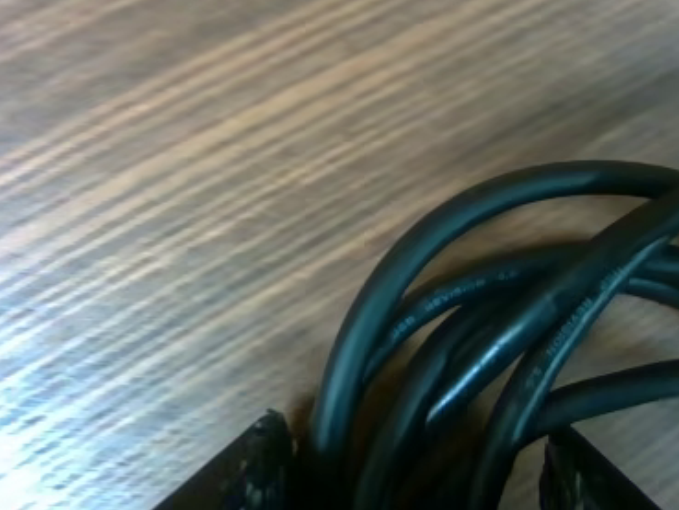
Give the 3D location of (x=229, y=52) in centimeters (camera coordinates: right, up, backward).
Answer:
(-1.9, 3.6, -10.9)

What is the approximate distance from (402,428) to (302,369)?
2.1 centimetres

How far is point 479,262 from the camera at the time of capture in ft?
0.333

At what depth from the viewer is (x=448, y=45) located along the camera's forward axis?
109 mm

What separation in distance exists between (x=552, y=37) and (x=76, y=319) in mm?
99

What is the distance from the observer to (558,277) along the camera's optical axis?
0.089 m

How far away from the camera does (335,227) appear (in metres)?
0.106

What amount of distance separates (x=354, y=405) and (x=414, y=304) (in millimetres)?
19

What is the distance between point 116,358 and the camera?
104mm

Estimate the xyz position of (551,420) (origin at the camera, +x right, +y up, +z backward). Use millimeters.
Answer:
(34, -26, -92)

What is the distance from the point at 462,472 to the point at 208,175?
0.065 meters

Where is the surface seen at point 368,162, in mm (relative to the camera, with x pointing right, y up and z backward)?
(6, 17, -107)

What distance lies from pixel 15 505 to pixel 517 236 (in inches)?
3.66

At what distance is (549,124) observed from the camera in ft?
0.353

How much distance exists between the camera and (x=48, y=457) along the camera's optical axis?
103 millimetres

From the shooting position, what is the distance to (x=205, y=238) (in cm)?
10.6

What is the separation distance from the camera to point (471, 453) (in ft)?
0.310

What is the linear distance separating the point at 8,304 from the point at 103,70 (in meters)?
0.042
